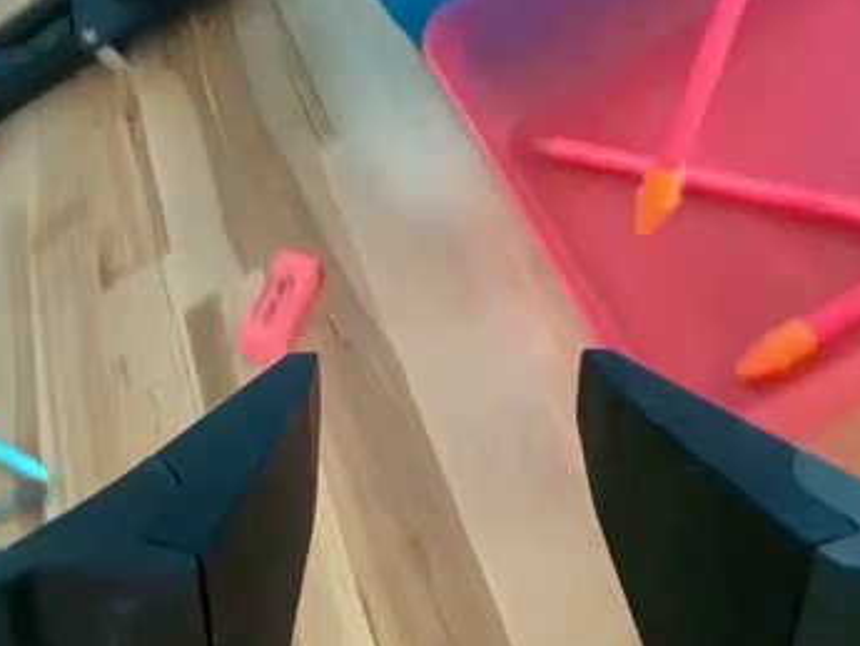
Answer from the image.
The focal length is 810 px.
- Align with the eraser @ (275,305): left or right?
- left
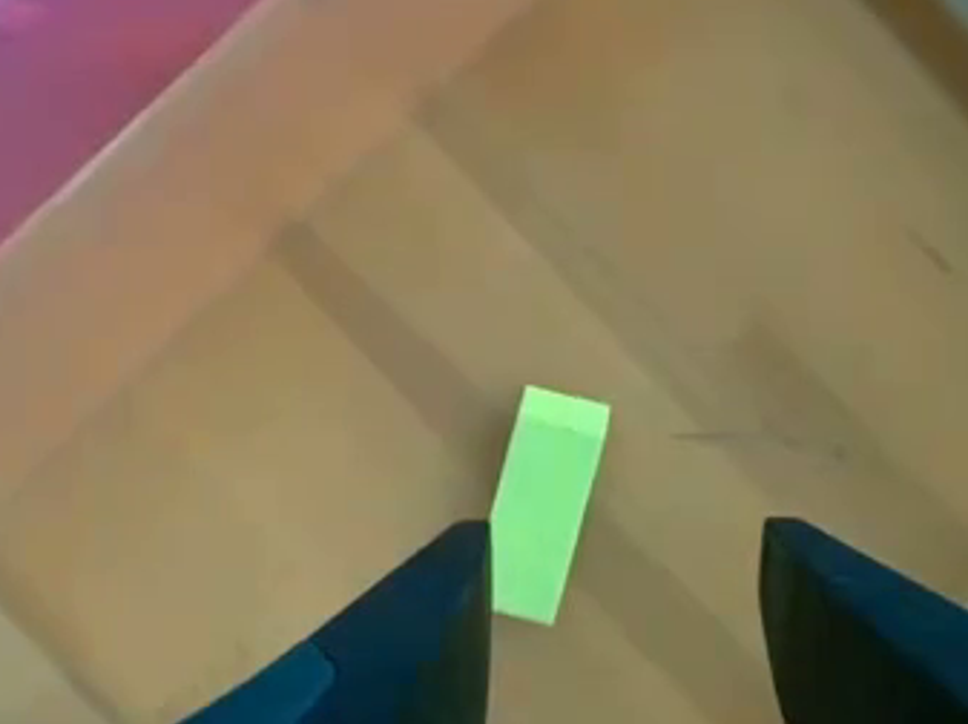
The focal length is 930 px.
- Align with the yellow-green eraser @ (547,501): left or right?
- left
